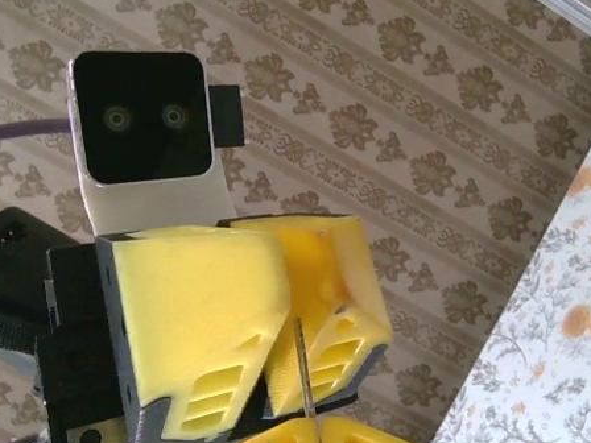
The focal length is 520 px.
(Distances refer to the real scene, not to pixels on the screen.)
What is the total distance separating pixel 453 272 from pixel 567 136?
269 millimetres

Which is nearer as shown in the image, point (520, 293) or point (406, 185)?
point (520, 293)

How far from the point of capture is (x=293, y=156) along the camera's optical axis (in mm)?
734

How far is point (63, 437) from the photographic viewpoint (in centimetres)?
14.6

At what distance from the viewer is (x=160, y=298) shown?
98mm

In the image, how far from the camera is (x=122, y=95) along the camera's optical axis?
0.545 feet

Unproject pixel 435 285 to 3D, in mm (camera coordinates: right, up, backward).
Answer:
(208, -95, -752)

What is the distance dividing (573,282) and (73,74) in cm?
57.1

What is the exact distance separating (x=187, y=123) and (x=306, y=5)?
62.0 centimetres

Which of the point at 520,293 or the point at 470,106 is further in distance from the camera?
the point at 470,106

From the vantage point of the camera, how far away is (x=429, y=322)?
752mm

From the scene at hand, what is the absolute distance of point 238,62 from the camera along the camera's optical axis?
727 mm

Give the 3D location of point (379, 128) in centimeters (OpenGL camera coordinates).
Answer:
(12.0, 13.3, -74.3)

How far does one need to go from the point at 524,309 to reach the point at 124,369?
617mm

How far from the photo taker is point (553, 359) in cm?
53.2

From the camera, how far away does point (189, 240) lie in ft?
0.325

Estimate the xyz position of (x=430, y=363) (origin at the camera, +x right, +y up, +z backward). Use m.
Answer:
(0.202, -0.212, -0.752)

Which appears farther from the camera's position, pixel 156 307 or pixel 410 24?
pixel 410 24

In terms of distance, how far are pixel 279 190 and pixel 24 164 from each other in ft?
1.130

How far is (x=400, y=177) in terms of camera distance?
74.6 cm

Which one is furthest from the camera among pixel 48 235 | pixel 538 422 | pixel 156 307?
pixel 538 422

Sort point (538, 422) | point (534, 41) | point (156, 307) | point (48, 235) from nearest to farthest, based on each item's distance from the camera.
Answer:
1. point (156, 307)
2. point (48, 235)
3. point (538, 422)
4. point (534, 41)
